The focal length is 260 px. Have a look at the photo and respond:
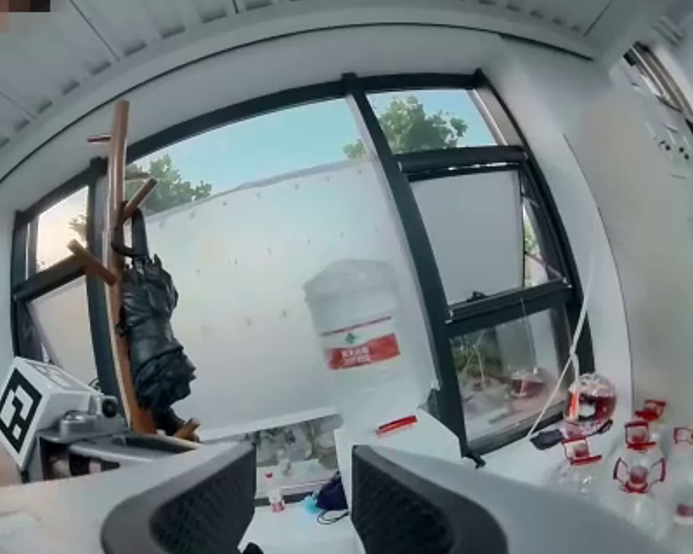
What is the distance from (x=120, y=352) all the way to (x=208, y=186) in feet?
4.19

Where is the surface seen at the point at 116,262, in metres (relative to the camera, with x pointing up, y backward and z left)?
(0.037, -0.318, 0.350)

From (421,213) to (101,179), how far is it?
194.2cm

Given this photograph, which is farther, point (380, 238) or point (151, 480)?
point (380, 238)

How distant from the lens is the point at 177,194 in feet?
4.26

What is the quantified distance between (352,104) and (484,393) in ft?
5.98

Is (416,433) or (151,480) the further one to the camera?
(416,433)

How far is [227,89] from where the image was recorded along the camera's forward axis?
1294mm

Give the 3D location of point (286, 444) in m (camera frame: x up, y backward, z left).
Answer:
(-0.850, -1.136, 0.290)

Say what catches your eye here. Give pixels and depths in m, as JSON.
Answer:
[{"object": "umbrella", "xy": [153, 334], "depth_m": 0.284}, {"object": "upright rack", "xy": [120, 210], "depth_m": 0.346}]

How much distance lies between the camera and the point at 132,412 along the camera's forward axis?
266 millimetres

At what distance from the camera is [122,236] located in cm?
33.5

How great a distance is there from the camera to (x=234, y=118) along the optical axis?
4.578 feet

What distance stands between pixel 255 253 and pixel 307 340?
1.623ft

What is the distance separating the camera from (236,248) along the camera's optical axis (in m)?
1.24

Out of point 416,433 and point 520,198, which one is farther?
point 520,198

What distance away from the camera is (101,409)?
144 millimetres

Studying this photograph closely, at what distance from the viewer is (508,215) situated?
1493mm
